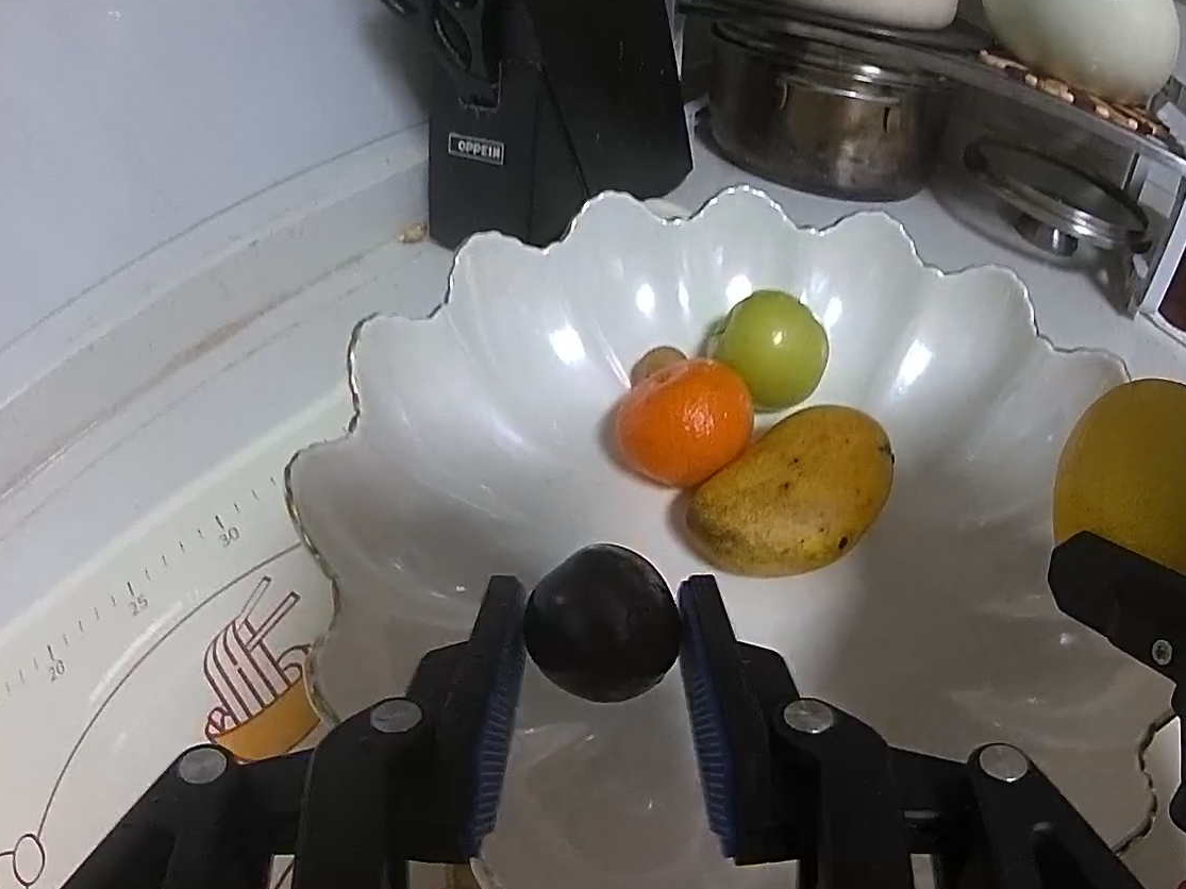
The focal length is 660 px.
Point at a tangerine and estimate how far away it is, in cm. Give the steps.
Pixel: (688, 418)
Edges: (626, 464), (744, 380)
Apparent size = √((744 - 626)² + (464 - 380)²) = 145 px
Physical size ≈ 5.0 cm
Depth = focal length · physical size / apparent size = 660 · 5.0 / 145 = 22.8 cm
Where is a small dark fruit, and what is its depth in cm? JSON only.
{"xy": [599, 619], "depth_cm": 10.5}
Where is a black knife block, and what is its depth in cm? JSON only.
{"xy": [587, 111], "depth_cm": 31.4}
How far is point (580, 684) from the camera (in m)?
0.106
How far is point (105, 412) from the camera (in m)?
0.274
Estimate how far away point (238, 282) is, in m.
0.315
